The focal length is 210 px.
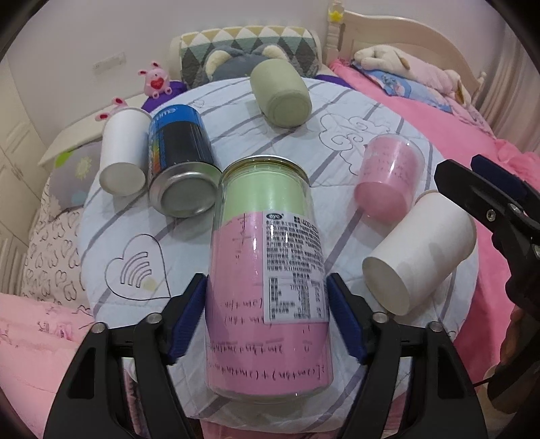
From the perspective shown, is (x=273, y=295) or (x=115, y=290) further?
(x=115, y=290)

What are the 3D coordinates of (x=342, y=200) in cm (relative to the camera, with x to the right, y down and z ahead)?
(7.4, -2.1, 19.2)

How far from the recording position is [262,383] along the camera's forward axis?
6.5cm

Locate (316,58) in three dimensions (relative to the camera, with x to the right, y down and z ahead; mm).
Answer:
(246, -795, 764)

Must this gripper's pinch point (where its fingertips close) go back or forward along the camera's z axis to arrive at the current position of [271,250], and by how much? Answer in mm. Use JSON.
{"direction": "back", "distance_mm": 39}

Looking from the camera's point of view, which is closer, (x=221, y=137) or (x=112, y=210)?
(x=112, y=210)

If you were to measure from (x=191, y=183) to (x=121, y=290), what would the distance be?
0.108 metres

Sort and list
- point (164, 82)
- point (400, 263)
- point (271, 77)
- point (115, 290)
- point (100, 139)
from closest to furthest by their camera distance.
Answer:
1. point (400, 263)
2. point (115, 290)
3. point (271, 77)
4. point (164, 82)
5. point (100, 139)

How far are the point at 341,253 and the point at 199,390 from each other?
152 mm

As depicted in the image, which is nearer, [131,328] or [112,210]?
[131,328]

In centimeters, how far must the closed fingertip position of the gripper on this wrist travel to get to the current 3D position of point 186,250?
7.1

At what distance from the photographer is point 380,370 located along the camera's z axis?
4.5cm

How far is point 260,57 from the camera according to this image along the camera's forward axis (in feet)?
2.205

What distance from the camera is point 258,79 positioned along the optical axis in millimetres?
244

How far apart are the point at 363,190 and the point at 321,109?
0.200m

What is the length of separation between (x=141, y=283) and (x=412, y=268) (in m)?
0.196

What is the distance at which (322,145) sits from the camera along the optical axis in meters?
0.237

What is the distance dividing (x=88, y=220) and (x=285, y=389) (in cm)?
24.5

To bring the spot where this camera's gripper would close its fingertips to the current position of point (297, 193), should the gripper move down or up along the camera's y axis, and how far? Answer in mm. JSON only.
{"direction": "up", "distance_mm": 51}

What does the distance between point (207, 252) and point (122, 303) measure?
0.287ft

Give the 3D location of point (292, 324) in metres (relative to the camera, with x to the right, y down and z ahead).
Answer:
(0.011, 0.041, 0.077)

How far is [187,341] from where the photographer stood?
0.251ft

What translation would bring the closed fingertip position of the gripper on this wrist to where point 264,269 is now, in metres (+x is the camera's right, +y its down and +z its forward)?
(0.000, -0.015, -0.043)

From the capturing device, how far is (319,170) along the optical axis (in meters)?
0.214

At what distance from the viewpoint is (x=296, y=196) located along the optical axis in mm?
115

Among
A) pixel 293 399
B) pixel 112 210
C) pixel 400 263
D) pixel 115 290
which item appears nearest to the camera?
pixel 293 399

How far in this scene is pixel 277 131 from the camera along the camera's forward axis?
25.1 centimetres
